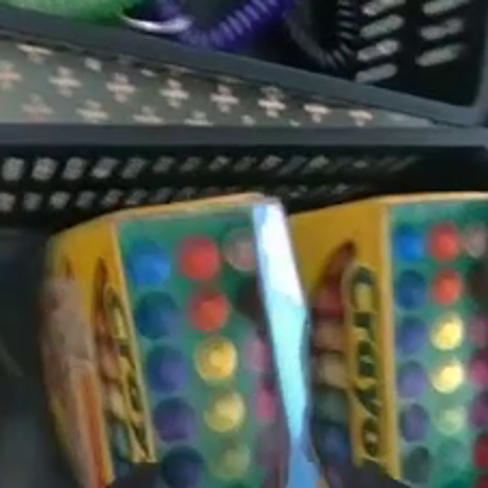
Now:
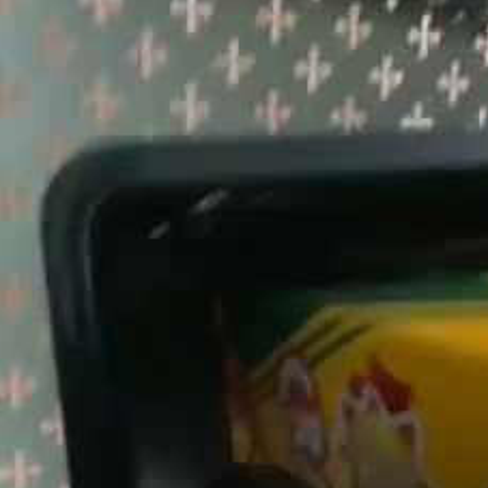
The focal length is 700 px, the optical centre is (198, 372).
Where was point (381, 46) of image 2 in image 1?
[142, 99]
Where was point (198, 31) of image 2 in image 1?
[12, 89]
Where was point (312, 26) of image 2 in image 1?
[91, 87]
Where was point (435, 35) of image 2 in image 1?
[182, 93]
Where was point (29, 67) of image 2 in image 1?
out of view
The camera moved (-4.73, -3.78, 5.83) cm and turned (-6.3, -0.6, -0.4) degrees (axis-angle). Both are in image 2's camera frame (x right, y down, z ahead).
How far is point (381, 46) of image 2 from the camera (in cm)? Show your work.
Same point in image 1: (142, 99)
Lens distortion: small
Corrected for the turn = (142, 99) rotated by (6.3, 0.6, 0.4) degrees = (149, 6)
Disparity in x = 149 - 381 = -232 px
Pixels from centre = 149 - 198 = -49 px
Depth = (focal length * move right - pixels from centre * move ahead) / disparity = (700 * (-4.73) - (-49) * 5.83) / (-232) = (-3311 - (-285.67)) / (-232) = -3025.33 / (-232) = 13.0 cm
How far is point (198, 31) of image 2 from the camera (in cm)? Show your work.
Same point in image 1: (12, 89)
Lens distortion: small
Corrected for the turn = (12, 89) rotated by (6.3, 0.6, 0.4) degrees = (13, -6)
Disparity in x = 13 - 198 = -185 px
Pixels from centre = 13 - 198 = -185 px
Depth = (focal length * move right - pixels from centre * move ahead) / disparity = (700 * (-4.73) - (-185) * 5.83) / (-185) = (-3311 - (-1078.55)) / (-185) = -2232.45 / (-185) = 12.1 cm
